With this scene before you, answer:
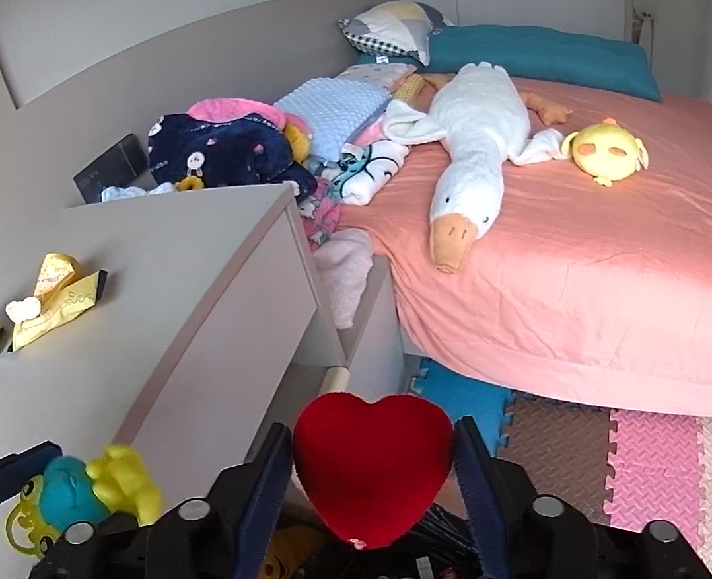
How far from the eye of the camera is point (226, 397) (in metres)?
0.348

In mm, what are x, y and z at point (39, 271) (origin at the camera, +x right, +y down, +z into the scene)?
(-440, -38, 438)

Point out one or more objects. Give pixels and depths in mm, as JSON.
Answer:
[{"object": "white goose plush", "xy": [472, 150], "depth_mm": 815}, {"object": "red plush heart", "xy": [373, 467], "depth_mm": 99}, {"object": "yellow chick plush", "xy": [611, 150], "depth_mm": 791}, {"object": "pink bed", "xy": [637, 282], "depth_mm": 640}, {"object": "frog toy", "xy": [76, 490], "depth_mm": 121}]

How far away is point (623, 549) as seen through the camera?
56mm

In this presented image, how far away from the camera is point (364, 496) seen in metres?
0.095

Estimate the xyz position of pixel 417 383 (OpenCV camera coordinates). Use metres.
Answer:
(0.164, 0.251, 1.065)

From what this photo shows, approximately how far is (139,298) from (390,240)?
547 millimetres

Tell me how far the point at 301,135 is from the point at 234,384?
561 millimetres

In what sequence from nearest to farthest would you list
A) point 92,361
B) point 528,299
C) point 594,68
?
point 92,361 < point 528,299 < point 594,68

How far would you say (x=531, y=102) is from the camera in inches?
45.30

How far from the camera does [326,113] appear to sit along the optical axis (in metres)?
0.928

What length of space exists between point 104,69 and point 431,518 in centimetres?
106.2

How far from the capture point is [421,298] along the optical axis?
2.732 feet

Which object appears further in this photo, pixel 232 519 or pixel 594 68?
pixel 594 68

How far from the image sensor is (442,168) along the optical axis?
0.926 m

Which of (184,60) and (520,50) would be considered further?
(520,50)

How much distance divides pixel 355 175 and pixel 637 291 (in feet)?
2.050

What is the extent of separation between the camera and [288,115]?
29.84 inches
